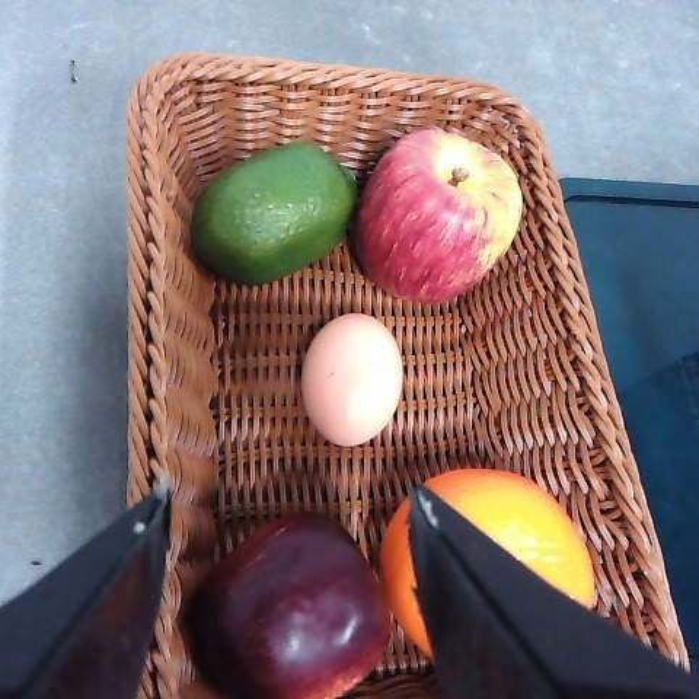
Sweeping your eyes across this photo in one direction, from which side, left or right, should you start so that the red-yellow apple at (441,207) is seen before the green fruit at (273,211)?
=> Right.
To drag the red-yellow apple at (441,207) away from the green fruit at (273,211), should I pull it rightward in the picture?
=> Yes.
If this photo were printed and then turned round through a full circle, which side would the wicker basket at (508,389) be on, right or left?
=> Right.
